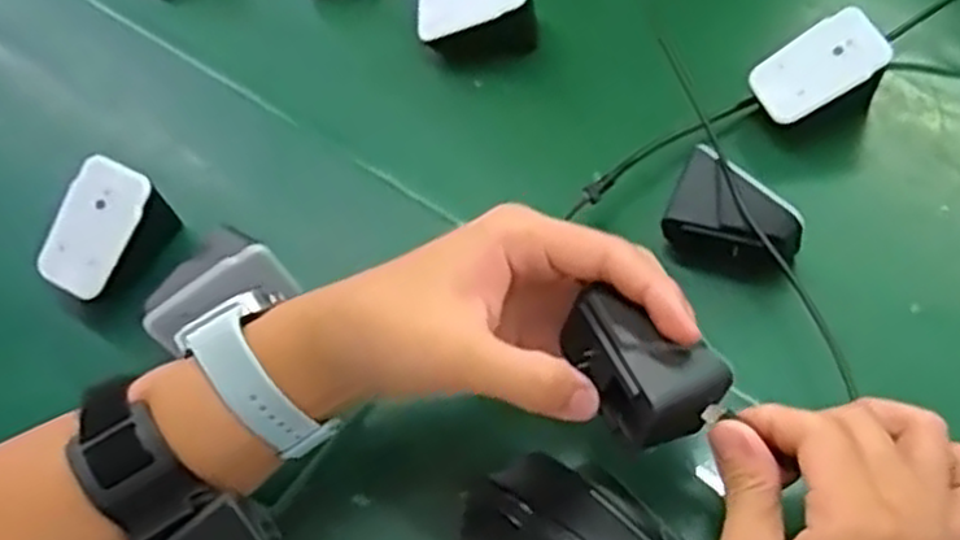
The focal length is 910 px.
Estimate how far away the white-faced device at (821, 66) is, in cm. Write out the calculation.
Opposite edges: (760, 107), (881, 32)
Actual size: about 7.7 cm
Size in the image = sqrt((881 - 760)^2 + (107 - 32)^2) = 142 px
Distance = focal length * actual size / size in the image = 910 * 7.7 / 142 = 49.3 cm
